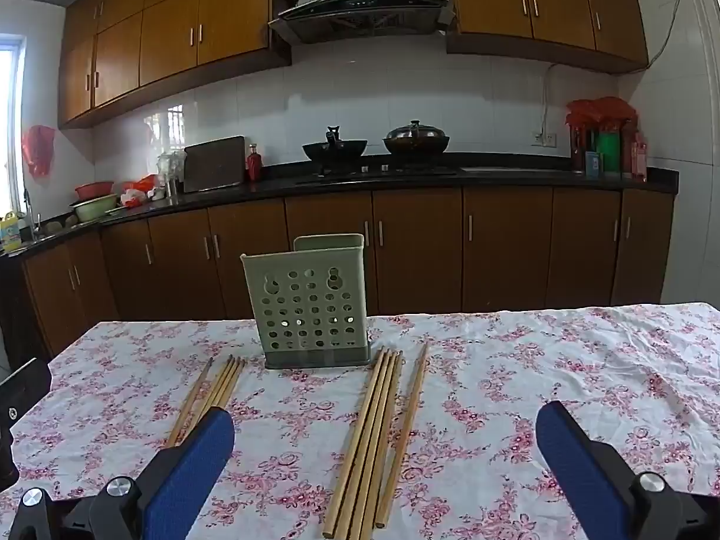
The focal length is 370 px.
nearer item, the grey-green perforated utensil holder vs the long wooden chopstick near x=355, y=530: the long wooden chopstick
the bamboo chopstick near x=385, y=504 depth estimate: 9.3 inches
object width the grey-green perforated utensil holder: 5.0 inches
